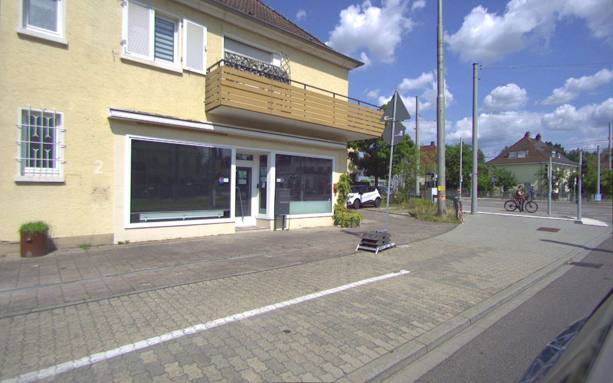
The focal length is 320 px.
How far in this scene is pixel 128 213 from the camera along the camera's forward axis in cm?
772

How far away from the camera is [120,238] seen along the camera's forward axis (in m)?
7.64

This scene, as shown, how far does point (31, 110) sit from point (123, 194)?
2.39 meters

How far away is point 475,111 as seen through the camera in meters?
17.9

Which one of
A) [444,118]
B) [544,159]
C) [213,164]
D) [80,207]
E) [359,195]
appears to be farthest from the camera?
[544,159]

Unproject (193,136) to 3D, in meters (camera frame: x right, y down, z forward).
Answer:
(-3.01, -1.37, 8.75)

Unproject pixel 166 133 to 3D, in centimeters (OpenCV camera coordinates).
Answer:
(-356, -136, 828)

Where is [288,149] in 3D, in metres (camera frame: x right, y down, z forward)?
(-0.49, -1.27, 10.87)

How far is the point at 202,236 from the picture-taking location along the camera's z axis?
8.90 metres

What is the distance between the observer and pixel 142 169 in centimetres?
801

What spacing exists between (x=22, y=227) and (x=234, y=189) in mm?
5399

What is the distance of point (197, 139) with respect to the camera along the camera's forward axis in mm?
8819

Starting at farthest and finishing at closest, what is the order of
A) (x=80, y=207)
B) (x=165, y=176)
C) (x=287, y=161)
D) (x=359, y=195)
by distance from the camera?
(x=359, y=195) → (x=287, y=161) → (x=165, y=176) → (x=80, y=207)

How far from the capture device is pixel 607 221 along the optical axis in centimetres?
1532

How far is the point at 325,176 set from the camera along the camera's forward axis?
1215 cm

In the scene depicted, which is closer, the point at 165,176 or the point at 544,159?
the point at 165,176

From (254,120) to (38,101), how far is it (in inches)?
207

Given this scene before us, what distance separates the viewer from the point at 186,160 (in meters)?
8.71

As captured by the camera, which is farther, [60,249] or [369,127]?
[369,127]

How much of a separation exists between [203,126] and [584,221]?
17.6 metres

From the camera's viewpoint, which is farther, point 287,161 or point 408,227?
point 408,227

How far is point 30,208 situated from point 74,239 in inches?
39.9

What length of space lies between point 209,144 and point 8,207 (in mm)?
4492
